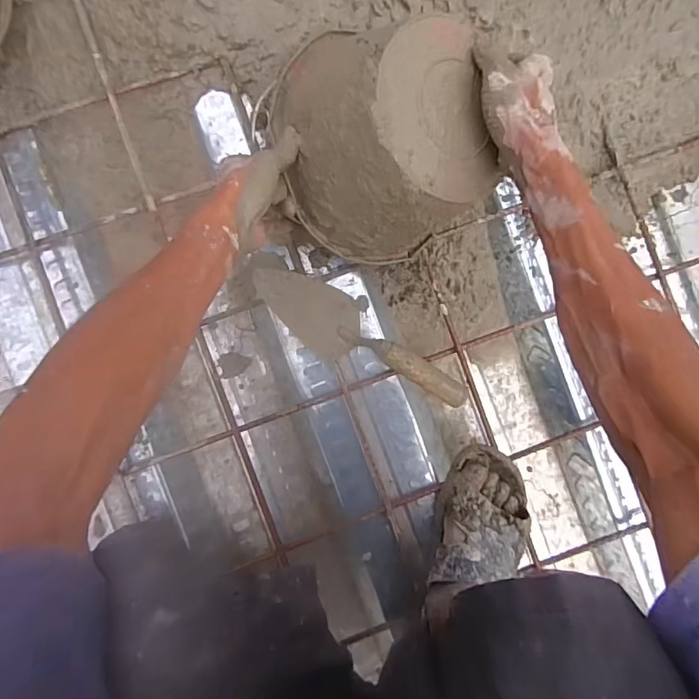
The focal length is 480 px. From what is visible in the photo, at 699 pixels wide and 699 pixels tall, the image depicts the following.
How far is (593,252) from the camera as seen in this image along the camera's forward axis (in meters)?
0.35

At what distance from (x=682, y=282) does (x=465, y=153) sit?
457 mm

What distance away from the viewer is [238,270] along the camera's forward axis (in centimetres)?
66.1

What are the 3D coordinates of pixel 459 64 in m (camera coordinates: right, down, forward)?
(0.097, -0.252, 0.400)

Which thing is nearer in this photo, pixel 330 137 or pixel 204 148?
pixel 330 137

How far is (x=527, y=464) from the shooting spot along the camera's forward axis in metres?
0.69

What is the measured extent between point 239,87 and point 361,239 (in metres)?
0.27

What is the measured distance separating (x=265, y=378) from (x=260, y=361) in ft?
0.08

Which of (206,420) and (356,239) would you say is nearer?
(356,239)

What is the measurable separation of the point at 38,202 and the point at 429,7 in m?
0.56

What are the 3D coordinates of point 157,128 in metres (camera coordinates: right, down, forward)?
(-0.247, -0.286, 0.597)

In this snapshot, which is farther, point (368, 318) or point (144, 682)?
point (368, 318)

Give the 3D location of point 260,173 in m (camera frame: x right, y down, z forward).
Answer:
(-0.081, -0.160, 0.423)

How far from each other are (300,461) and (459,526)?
224mm

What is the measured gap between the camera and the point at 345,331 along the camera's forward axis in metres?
0.60

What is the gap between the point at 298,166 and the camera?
1.594ft

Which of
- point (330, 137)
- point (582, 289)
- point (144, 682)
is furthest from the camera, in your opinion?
point (330, 137)

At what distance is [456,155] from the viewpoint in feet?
1.34

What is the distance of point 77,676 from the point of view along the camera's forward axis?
202 mm

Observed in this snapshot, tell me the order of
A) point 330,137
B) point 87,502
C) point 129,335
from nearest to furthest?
point 87,502 < point 129,335 < point 330,137

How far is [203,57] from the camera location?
1.849ft

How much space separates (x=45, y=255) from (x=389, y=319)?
1.476 feet

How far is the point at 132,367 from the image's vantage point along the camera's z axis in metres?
0.31
